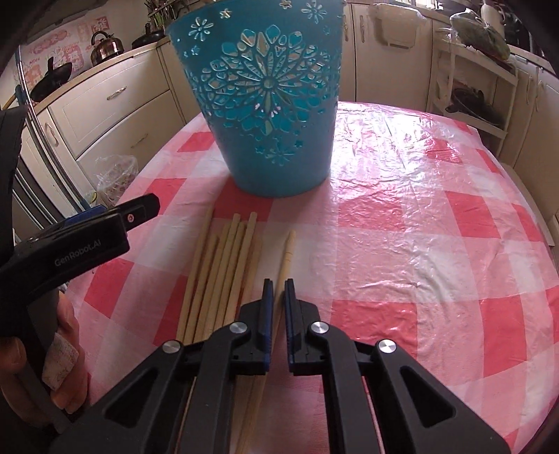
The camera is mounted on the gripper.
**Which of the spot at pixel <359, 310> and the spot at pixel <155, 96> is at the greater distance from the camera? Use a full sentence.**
Of the spot at pixel <359, 310> and the spot at pixel <155, 96>, the one farther from the camera is the spot at pixel <155, 96>.

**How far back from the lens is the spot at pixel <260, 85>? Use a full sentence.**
The distance from the camera to the spot at pixel <260, 85> is 0.103 m.

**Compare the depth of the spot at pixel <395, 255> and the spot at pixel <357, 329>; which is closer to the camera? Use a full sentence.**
Of the spot at pixel <395, 255> and the spot at pixel <357, 329>, the one in front from the camera's view is the spot at pixel <357, 329>.

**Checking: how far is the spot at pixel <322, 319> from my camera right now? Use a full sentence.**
The distance from the camera to the spot at pixel <322, 319> is 0.117 m.

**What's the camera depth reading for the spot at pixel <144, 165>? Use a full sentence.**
From the lens, the spot at pixel <144, 165> is about 1.054 m away.

